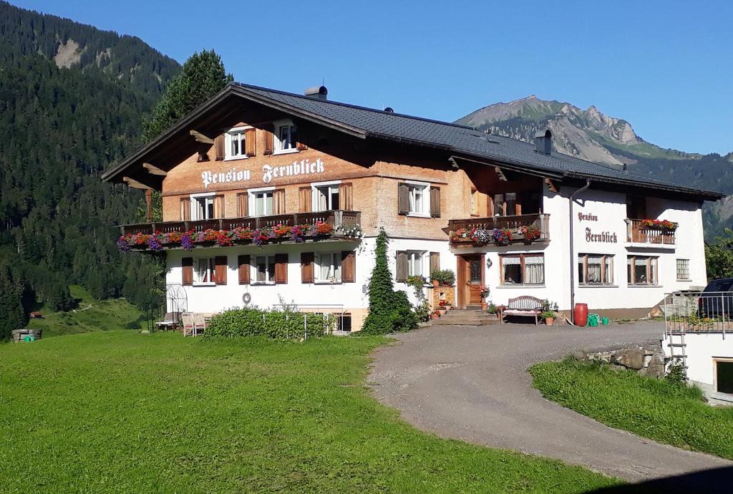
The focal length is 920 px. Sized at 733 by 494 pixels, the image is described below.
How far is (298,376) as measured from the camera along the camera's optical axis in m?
21.5

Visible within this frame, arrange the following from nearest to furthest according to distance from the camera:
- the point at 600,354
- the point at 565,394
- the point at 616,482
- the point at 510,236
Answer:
1. the point at 616,482
2. the point at 565,394
3. the point at 600,354
4. the point at 510,236

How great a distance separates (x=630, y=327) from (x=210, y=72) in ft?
108

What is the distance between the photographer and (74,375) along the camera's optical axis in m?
23.0

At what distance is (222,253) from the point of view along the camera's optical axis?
38969 mm

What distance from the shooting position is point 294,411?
17391mm

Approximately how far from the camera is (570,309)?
34.4m

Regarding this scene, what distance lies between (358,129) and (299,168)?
15.5 ft

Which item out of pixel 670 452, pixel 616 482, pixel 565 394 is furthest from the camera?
pixel 565 394

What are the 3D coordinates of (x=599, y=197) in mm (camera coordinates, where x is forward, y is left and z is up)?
(36656, -9250, 1975)

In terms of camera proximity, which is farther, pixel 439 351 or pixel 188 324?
pixel 188 324

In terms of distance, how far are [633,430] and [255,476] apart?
715 centimetres

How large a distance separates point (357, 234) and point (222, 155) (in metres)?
8.54

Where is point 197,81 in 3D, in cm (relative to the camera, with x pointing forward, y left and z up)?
(5547, 1017, 995)

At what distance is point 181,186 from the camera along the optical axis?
40656mm

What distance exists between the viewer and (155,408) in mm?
17984

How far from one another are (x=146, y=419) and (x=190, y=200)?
79.7 feet

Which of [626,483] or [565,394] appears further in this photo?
[565,394]

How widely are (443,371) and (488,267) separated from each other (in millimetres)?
14386

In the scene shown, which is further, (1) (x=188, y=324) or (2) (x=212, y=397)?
(1) (x=188, y=324)

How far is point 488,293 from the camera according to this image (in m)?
35.4

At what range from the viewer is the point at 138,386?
68.1 ft

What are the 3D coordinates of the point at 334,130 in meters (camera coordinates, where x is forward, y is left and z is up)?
(34.72, 1.20, 4.37)
